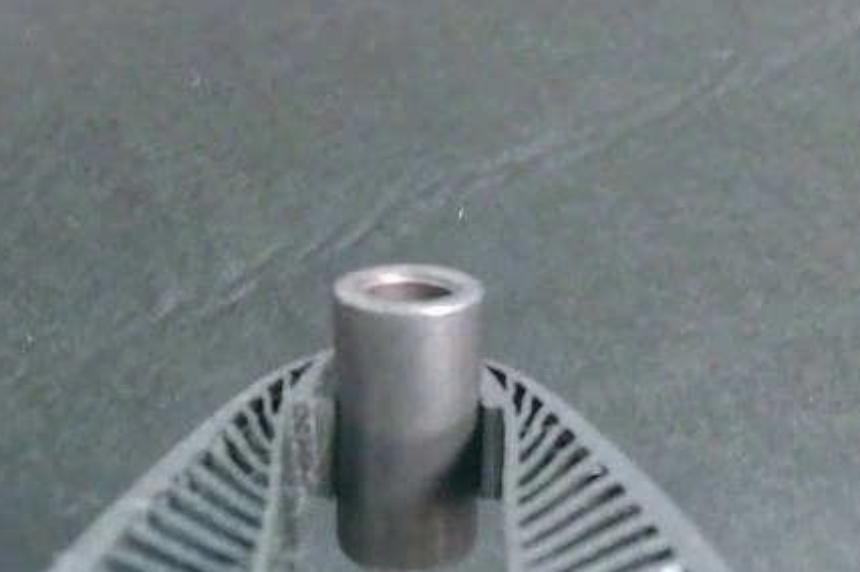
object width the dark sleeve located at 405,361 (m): 0.019
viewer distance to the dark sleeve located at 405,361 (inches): 4.5
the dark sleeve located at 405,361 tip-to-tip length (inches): 1.6
